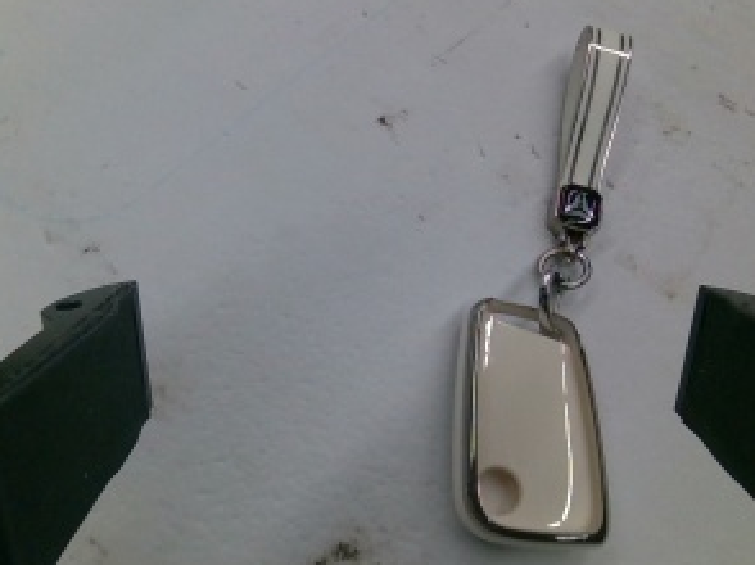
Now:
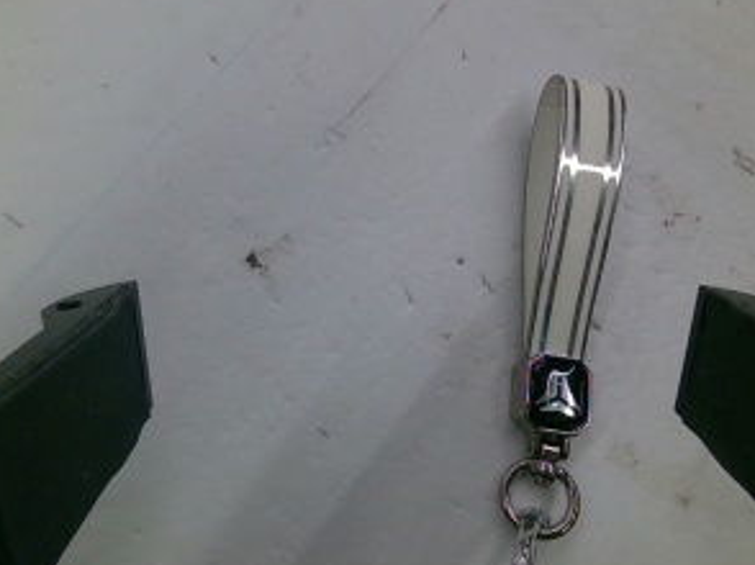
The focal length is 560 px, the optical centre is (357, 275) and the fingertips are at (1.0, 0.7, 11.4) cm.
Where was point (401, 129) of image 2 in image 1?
[482, 62]
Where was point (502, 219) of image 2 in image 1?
[547, 118]
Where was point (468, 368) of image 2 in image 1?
[519, 196]
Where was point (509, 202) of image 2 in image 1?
[552, 109]
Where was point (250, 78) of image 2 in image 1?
[387, 25]
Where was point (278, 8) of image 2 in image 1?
out of view
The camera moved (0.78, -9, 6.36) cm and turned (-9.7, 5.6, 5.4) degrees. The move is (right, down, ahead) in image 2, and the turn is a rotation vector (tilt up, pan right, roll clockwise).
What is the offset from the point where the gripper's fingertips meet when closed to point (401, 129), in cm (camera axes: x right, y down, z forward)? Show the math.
Match in image 1: (482, 62)
Lens distortion: small
With the camera's turn undone = (482, 62) rotated by (9.7, -5.6, -5.4) degrees = (407, -60)
Parallax in y = -60 - 129 = -189 px
Pixels from centre = -60 - 275 = -335 px
Depth = (focal length * move down - pixels from centre * move ahead) / parallax = (560 * (-9) - (-335) * 6.36) / (-189) = (-5040 - (-2130.6)) / (-189) = -2909.4 / (-189) = 15.4 cm
Right of the camera = (x - centre x) * depth / focal length = (401 - 357) * 15.4 / 560 = 1.2 cm
Down from the camera = (y - centre y) * depth / focal length = (129 - 275) * 15.4 / 560 = -4.0 cm
Offset = (right, down, depth) - fingertips = (1.2, -4.0, 15.4) - (1.0, 0.7, 11.4) = (0.2, -4.7, 4.0) cm
Between the fingers? no
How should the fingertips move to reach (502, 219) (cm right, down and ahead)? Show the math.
Match in image 1: (547, 118)
Lens distortion: small
With the camera's turn undone = (547, 118) rotated by (9.7, -5.6, -5.4) degrees = (478, 0)
Parallax in y = 0 - 219 = -219 px
Pixels from centre = 0 - 275 = -275 px
Depth = (focal length * move down - pixels from centre * move ahead) / parallax = (560 * (-9) - (-275) * 6.36) / (-219) = (-5040 - (-1749)) / (-219) = -3291 / (-219) = 15.0 cm
Right of the camera = (x - centre x) * depth / focal length = (502 - 357) * 15.0 / 560 = 3.9 cm
Down from the camera = (y - centre y) * depth / focal length = (219 - 275) * 15.0 / 560 = -1.5 cm
Offset = (right, down, depth) - fingertips = (3.9, -1.5, 15.0) - (1.0, 0.7, 11.4) = (2.9, -2.2, 3.6) cm
Between the fingers? no
